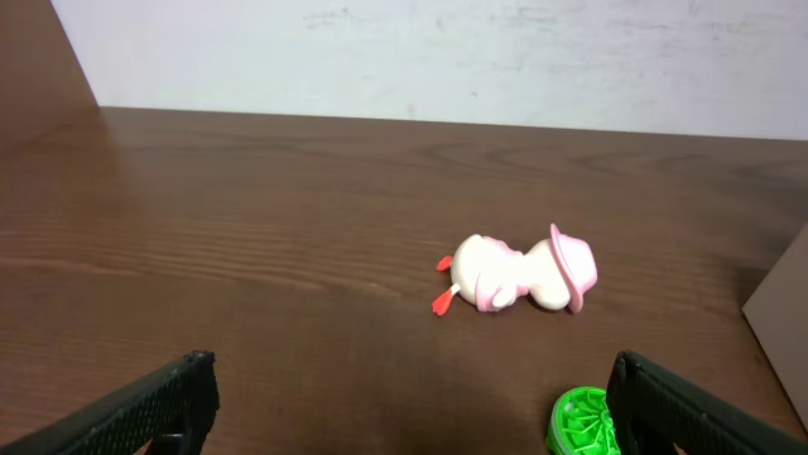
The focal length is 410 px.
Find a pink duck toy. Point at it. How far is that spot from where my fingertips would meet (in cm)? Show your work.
Where the fingertips would meet: at (402, 373), depth ≈ 9.5 cm
Pink duck toy: at (518, 273), depth ≈ 30.1 cm
Ahead = object depth − fingertip depth = 30.1 − 9.5 = 20.6 cm
Right of the fingertips ≈ 8.2 cm
Down from the fingertips ≈ 0.0 cm
Straight-line distance = √(ahead² + right² + down²) = √(20.6² + 8.2² + 0.0²) = 22.2 cm
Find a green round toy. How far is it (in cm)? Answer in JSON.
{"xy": [583, 424], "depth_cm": 22.1}
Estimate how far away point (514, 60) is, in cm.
52.7
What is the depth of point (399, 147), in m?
0.54
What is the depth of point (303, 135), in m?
0.56
